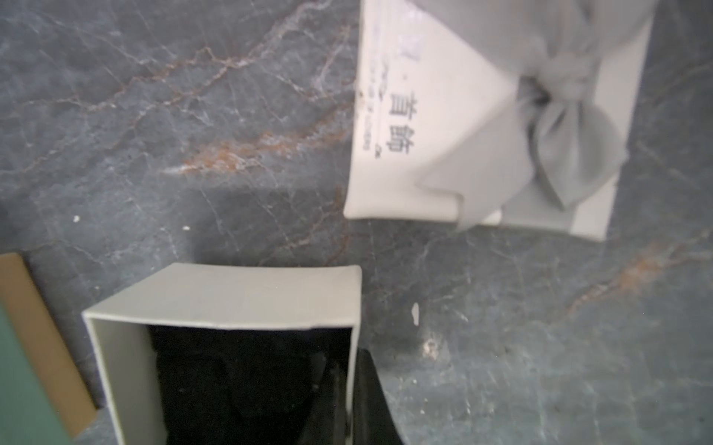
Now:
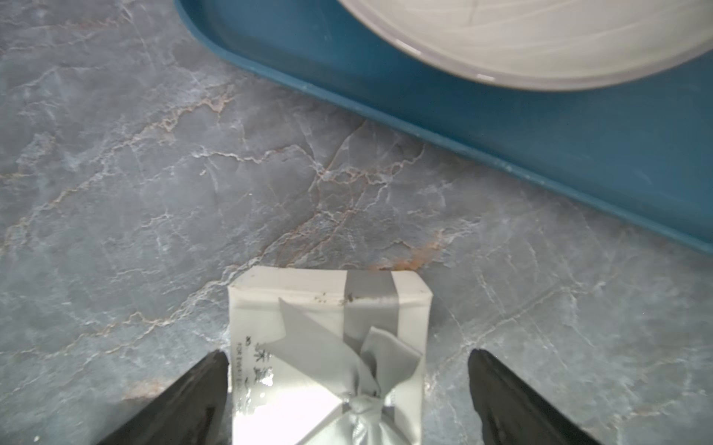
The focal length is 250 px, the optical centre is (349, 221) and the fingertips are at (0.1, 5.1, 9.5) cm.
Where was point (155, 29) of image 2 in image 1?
out of view
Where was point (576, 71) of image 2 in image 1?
out of view
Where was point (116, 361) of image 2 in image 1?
[176, 117]
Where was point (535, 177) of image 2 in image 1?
out of view
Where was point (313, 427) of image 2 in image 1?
[475, 124]
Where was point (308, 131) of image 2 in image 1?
out of view
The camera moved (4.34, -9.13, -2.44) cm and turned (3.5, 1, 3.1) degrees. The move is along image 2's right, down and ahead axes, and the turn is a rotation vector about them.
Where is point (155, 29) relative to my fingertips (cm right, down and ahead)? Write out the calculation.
Same point in image 1: out of view, so can't triangulate
Depth by eye ≈ 10.7 cm
Right of the camera ≈ -8.3 cm
Down from the camera ≈ -7.7 cm
Offset = (right, down, depth) - fingertips = (-8.3, -7.7, 10.7) - (0.1, 5.1, 9.5) = (-8.4, -12.8, 1.2) cm
Is that point where the fingertips would close? no
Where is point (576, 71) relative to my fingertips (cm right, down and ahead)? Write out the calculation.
Same point in image 1: out of view, so can't triangulate
Depth by eye ≈ 7.9 cm
Right of the camera ≈ 7.2 cm
Down from the camera ≈ -4.5 cm
Offset = (right, down, depth) - fingertips = (7.2, -4.5, 7.9) - (0.1, 5.1, 9.5) = (7.1, -9.6, -1.6) cm
Is that point where the fingertips would close? no
